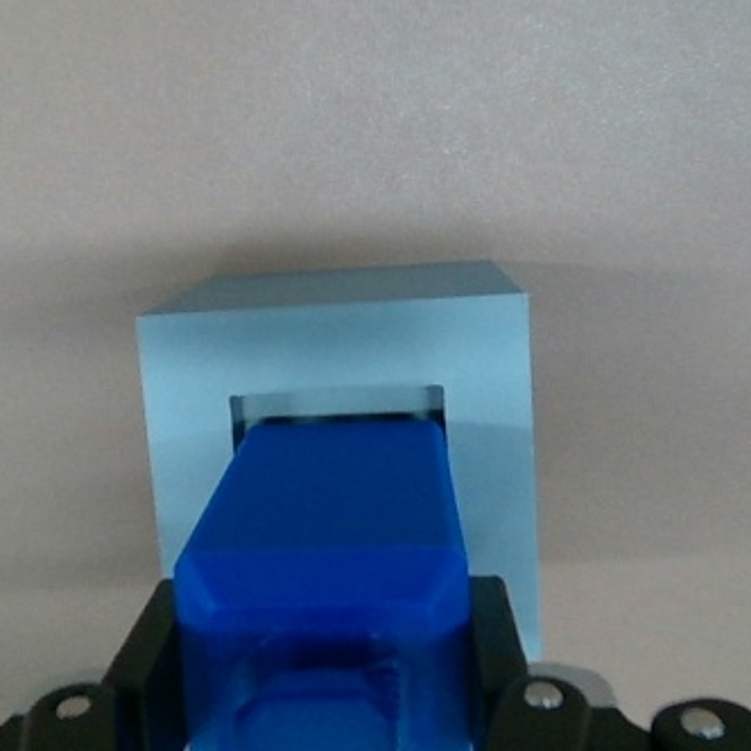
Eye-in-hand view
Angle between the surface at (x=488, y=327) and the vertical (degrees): 89°
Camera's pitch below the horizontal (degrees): 77°
